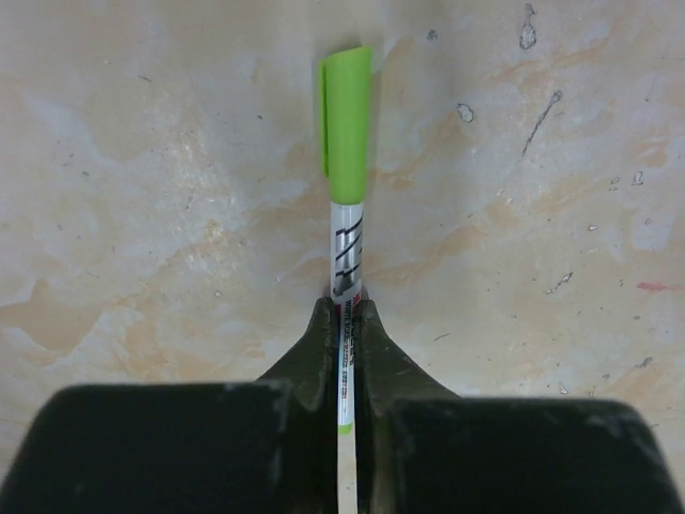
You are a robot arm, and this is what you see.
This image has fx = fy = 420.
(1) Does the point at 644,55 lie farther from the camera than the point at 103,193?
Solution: nope
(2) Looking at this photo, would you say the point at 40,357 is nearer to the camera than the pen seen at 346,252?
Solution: nope
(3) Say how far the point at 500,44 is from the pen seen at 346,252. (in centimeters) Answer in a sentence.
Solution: The segment joining the point at 500,44 and the pen seen at 346,252 has a length of 7 cm.
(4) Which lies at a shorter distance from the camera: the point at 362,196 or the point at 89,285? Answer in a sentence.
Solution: Of the point at 362,196 and the point at 89,285, nearest the camera position is the point at 362,196.
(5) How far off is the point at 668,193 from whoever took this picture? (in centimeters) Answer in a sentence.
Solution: The image puts the point at 668,193 at a depth of 13 cm.
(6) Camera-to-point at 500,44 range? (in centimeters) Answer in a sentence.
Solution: The image puts the point at 500,44 at a depth of 11 cm.
